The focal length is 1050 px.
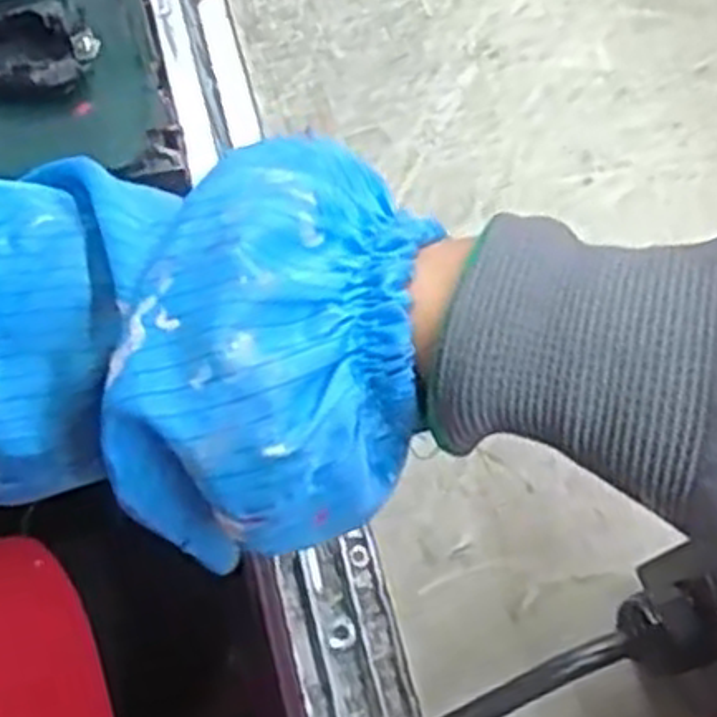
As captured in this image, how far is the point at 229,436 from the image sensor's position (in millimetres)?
227

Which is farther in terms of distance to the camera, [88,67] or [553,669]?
[88,67]

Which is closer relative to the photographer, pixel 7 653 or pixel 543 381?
pixel 543 381

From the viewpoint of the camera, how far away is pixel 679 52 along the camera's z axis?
0.57m

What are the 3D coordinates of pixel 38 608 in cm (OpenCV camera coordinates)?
(-18.2, 14.0, 60.4)

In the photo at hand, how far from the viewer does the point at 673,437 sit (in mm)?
222

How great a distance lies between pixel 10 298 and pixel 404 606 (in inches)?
8.99

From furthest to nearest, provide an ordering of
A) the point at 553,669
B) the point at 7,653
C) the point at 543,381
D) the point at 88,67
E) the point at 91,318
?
the point at 7,653 > the point at 88,67 > the point at 553,669 > the point at 91,318 > the point at 543,381

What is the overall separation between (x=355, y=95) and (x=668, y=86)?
16.8 cm

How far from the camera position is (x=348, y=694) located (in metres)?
0.43

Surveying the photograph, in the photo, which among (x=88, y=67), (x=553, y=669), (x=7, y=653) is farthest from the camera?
(x=7, y=653)

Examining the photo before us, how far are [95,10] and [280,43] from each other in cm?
10.1

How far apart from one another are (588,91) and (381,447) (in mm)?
349

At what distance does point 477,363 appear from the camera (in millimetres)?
235

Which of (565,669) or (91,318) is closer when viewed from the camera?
(91,318)

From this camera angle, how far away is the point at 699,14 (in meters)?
0.59

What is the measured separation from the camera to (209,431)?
8.93 inches

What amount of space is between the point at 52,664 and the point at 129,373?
1.367 ft

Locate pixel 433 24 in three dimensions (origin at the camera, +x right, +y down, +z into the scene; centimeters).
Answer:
(4.0, -18.0, 55.5)

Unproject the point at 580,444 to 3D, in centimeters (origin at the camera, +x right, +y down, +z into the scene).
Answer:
(4.5, 1.7, 23.5)

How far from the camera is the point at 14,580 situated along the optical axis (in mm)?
607

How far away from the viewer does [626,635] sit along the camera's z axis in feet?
1.32

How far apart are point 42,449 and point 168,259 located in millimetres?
66
